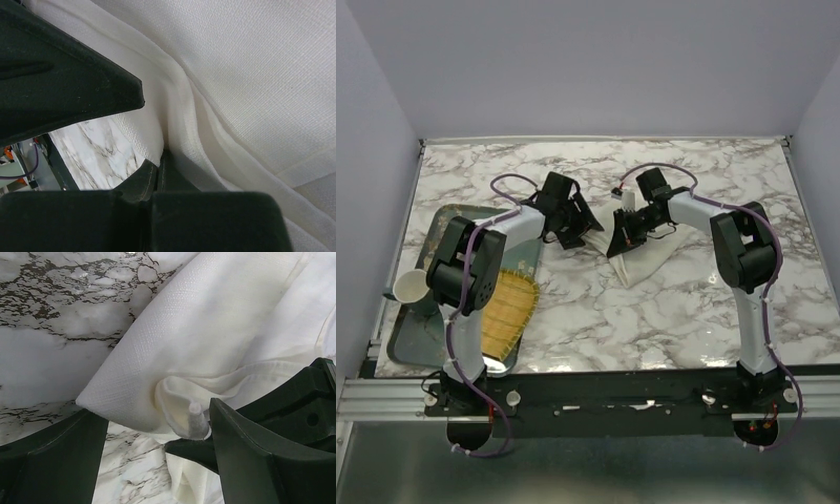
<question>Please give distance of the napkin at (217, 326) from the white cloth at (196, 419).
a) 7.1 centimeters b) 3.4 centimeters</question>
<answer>a</answer>
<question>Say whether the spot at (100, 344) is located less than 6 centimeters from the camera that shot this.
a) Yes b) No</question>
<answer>b</answer>
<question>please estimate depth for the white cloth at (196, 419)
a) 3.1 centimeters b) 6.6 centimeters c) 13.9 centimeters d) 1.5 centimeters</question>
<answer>c</answer>
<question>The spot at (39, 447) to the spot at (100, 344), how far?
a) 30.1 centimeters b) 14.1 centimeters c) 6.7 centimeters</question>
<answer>c</answer>
